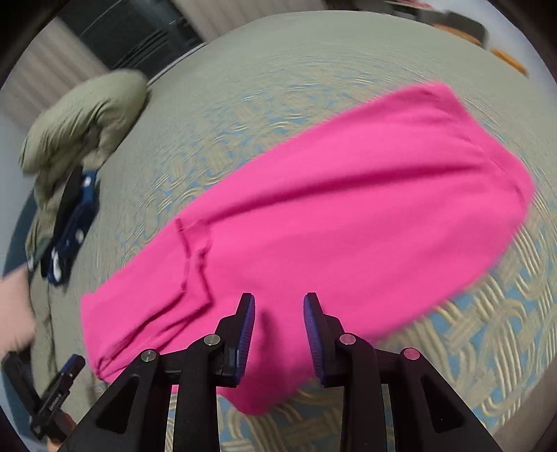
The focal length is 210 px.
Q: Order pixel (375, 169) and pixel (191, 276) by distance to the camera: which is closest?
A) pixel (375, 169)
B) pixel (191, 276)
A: A
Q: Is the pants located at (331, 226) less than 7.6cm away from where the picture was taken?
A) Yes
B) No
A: B
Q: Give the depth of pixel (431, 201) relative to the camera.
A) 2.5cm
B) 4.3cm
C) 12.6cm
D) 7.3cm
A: C
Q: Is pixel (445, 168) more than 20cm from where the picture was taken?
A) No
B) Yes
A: A
